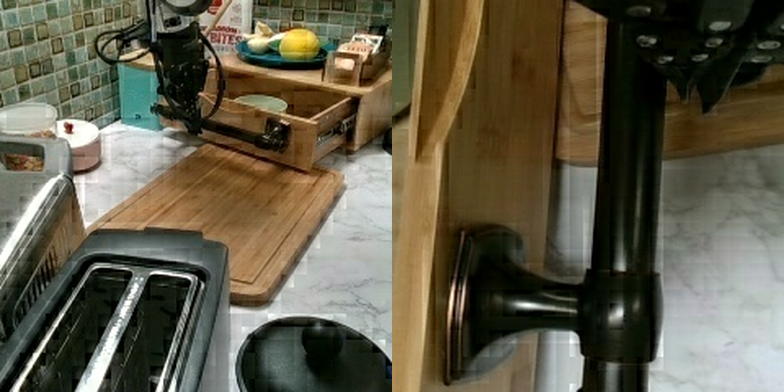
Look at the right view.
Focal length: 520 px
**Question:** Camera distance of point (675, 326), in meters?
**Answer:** Roughly 0.249 meters from the viewpoint.

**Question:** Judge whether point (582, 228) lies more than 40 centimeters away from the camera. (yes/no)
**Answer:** No

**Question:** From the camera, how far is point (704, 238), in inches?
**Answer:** Point (704, 238) sits about 9.8 inches away.

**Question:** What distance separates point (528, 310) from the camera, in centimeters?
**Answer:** About 15.1 centimeters from the camera.

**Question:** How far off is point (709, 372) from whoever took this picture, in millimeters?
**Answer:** 243 millimeters from the camera.

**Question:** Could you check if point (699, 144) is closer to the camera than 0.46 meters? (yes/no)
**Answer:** Yes

